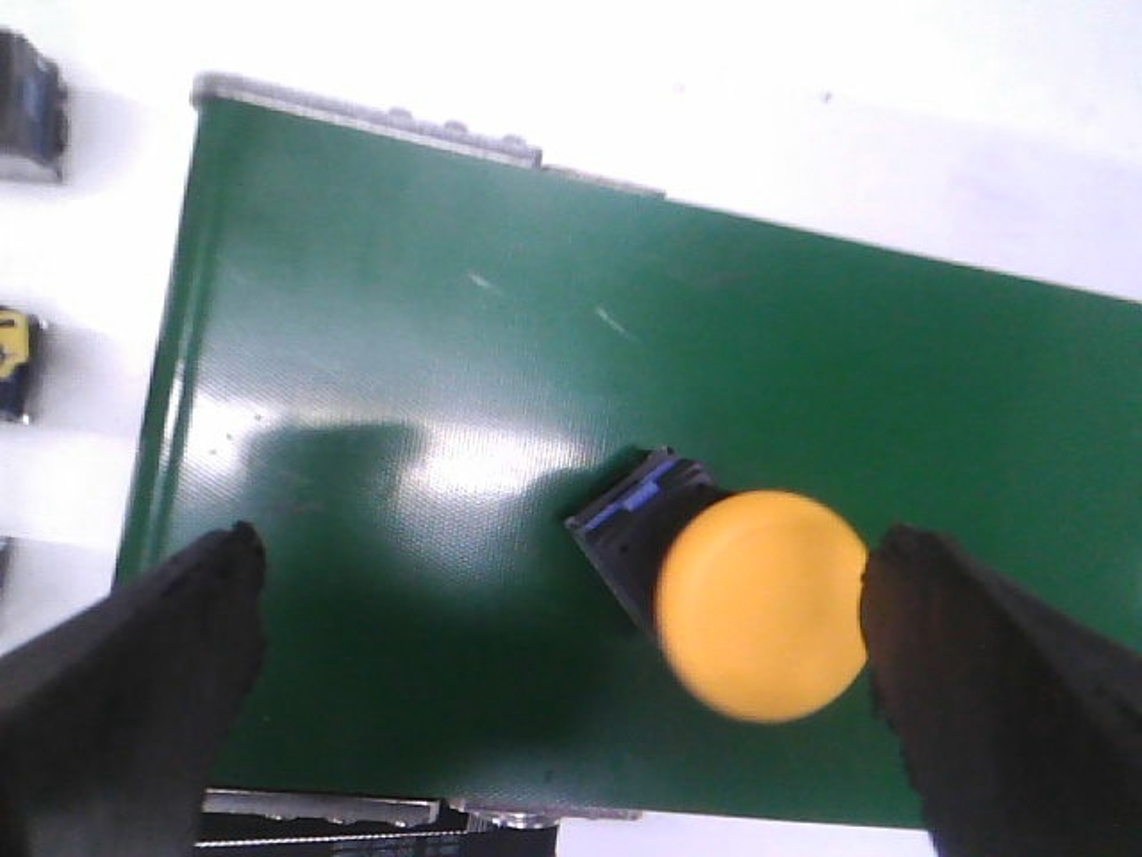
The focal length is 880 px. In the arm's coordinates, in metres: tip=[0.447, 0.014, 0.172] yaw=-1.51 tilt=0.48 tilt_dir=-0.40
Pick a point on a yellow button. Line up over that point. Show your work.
Yellow button: at (759, 584)
Where the gripper would land: (469, 553)
Error right in the image ≈ 0.043 m
Error up in the image ≈ 0.002 m
Image right, in the arm's axes = (cos(yaw), sin(yaw)) = (cos(-1.51), sin(-1.51)) = (0.061, -0.998)
Image up, in the arm's axes = (-sin(yaw), cos(yaw)) = (0.998, 0.061)
Move = error right × image right + error up × image up = 0.043 × (0.061, -0.998) + 0.002 × (0.998, 0.061) = (0.005, -0.043) m
New position = tip + move = (0.447, 0.014) + (0.005, -0.043) = (0.452, -0.029) m
Length of the move = √(0.005² + (-0.043)²) = 0.043 m
Lined up before moving (within 0.02 m)? 0.043 ≥ 0.02, so no
